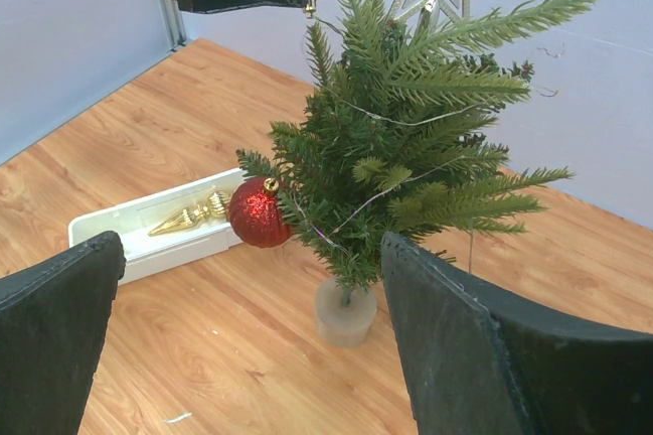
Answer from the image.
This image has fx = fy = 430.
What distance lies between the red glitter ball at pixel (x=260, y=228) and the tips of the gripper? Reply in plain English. 18.2cm from the fingertips.
